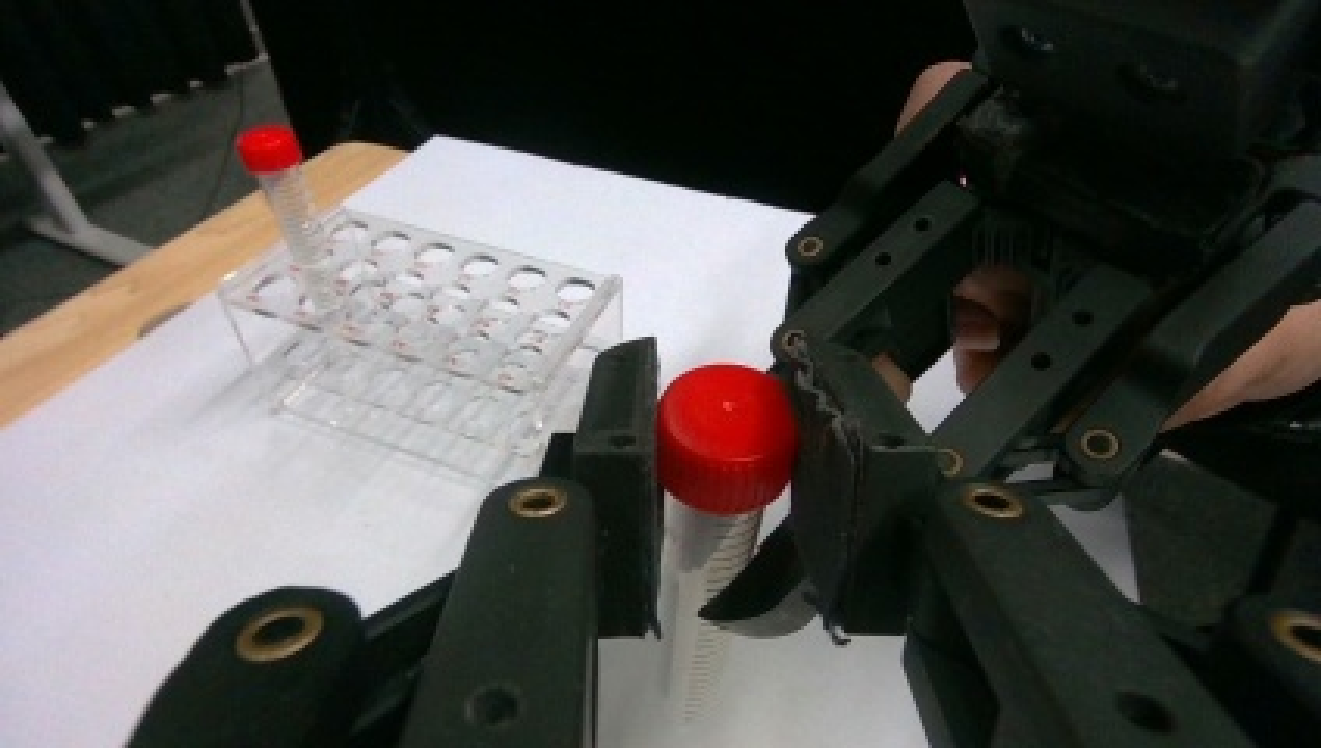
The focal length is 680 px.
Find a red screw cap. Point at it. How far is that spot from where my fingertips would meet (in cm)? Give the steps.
Where the fingertips would meet: at (718, 420), depth ≈ 11.4 cm
Red screw cap: at (727, 444), depth ≈ 8.3 cm
Forward = object depth - fingertip depth = 8.3 - 11.4 = -3.1 cm
Right of the fingertips ≈ -0.1 cm
Down from the fingertips ≈ 0.1 cm
Distance = √(forward² + right² + down²) = √((-3.1)² + (-0.1)² + 0.1²) = 3.1 cm
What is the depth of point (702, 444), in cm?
8.3
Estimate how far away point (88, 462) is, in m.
0.304
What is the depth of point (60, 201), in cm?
140.3
